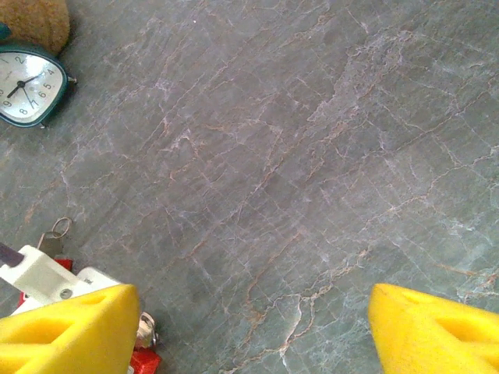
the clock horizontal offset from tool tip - left: 0.236 meters
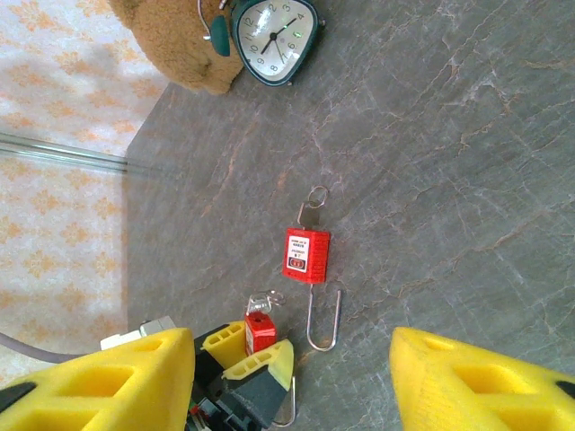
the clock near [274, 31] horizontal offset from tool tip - left: 0.016 meters
